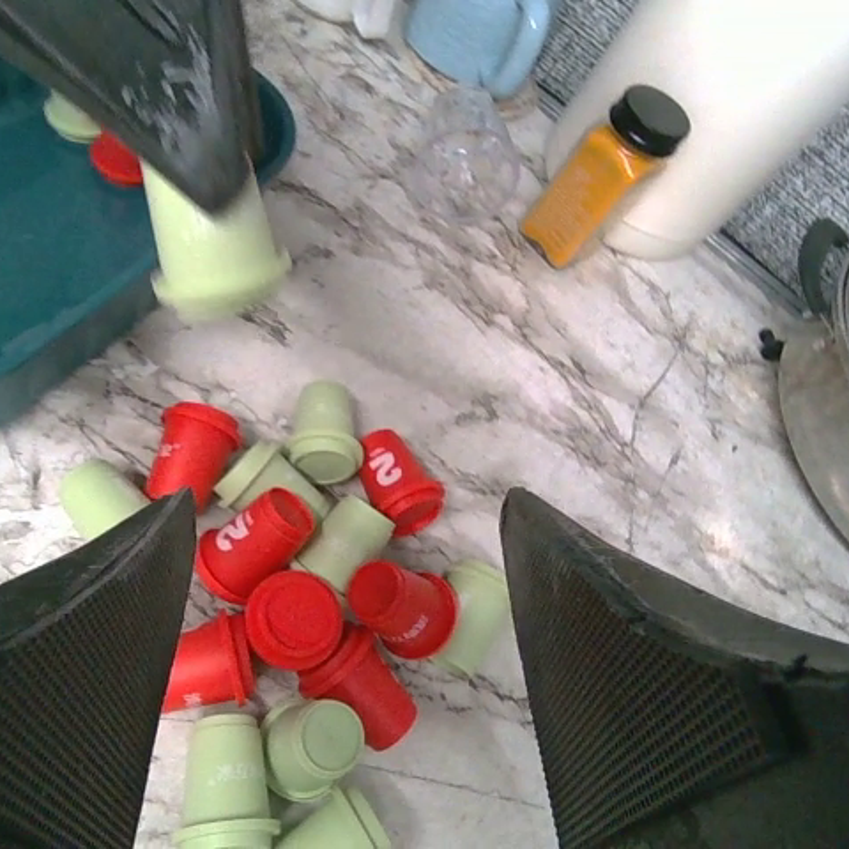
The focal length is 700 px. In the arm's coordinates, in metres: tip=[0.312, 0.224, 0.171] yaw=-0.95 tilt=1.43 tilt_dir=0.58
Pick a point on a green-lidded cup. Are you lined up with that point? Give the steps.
Green-lidded cup: pixel (313, 738)
Where the gripper would land if lowered straight down: (245, 648)
Offset right in the picture: about 0.025 m
Offset up in the picture: about -0.029 m
Picture right, in the arm's axes = (cos(yaw), sin(yaw)) = (cos(-0.95), sin(-0.95)) = (0.582, -0.813)
Picture up, in the arm's axes = (-sin(yaw), cos(yaw)) = (0.813, 0.582)
Move = offset right * picture right + offset up * picture up = 0.025 * (0.582, -0.813) + (-0.029) * (0.813, 0.582) = (-0.009, -0.037) m
Goal = tip + move = (0.312, 0.224) + (-0.009, -0.037) = (0.303, 0.187) m
Length of the move = sqrt((-0.009)^2 + (-0.037)^2) = 0.038 m
Lined up (within 0.02 m)? 0.038 >= 0.02, so no
